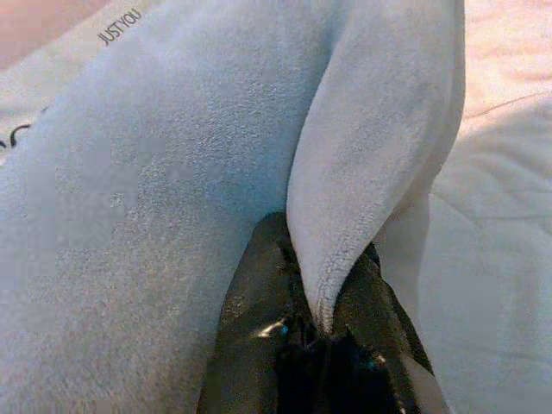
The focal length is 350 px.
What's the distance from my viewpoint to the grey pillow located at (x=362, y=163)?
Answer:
7.3cm or so.
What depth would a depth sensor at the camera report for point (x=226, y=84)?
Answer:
I'd say 9.1cm.
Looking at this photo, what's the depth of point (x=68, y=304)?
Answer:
6.8cm from the camera.
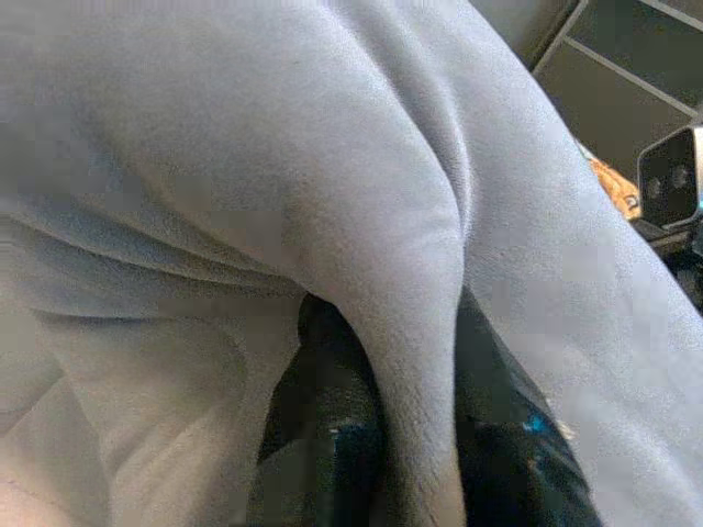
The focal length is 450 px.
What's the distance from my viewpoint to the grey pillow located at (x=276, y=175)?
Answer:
6.3cm or so.
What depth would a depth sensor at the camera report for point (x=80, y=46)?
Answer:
I'd say 6.3cm.
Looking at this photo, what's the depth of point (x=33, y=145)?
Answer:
7.0cm from the camera.
